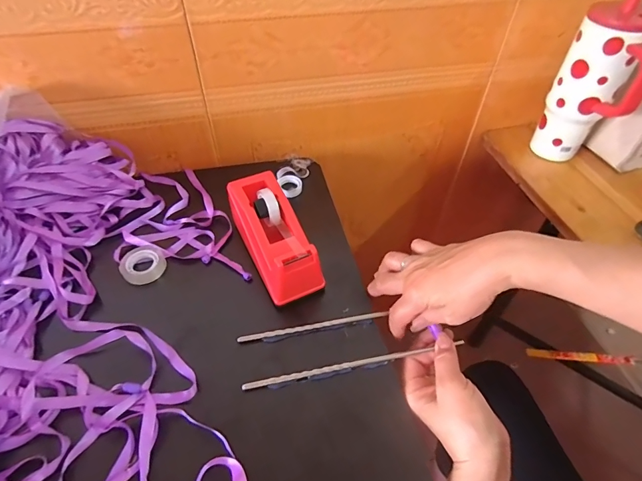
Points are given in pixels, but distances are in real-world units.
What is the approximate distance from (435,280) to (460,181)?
0.512m

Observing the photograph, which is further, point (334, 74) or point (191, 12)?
point (334, 74)

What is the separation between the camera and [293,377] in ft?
1.171

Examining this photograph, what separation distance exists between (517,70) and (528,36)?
0.062m

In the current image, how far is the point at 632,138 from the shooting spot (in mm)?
580

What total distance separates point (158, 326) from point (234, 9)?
0.382 m

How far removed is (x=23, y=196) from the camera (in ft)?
1.520

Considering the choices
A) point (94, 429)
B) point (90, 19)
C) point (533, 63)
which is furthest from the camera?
point (533, 63)

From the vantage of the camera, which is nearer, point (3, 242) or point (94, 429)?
point (94, 429)

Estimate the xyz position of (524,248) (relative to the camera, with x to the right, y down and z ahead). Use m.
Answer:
(0.166, 0.007, 0.310)

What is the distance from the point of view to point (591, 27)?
504 mm

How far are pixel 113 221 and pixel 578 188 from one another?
68.7 centimetres

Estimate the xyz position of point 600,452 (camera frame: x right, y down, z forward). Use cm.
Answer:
(94.4, 71.5, 128.2)

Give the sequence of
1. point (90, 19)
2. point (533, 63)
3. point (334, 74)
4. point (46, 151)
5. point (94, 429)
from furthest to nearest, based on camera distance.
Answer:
point (533, 63) > point (334, 74) > point (46, 151) > point (90, 19) > point (94, 429)

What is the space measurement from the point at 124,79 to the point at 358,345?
439 millimetres

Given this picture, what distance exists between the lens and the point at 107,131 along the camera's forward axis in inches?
20.94

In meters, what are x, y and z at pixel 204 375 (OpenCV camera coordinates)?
(-0.113, 0.130, 0.366)

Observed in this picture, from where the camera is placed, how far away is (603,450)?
1.277 m

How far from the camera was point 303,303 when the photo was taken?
0.425m

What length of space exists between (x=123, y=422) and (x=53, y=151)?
1.186 ft

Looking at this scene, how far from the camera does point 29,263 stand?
17.57 inches

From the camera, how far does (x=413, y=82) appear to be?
59.7cm

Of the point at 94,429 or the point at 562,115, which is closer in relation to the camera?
the point at 94,429
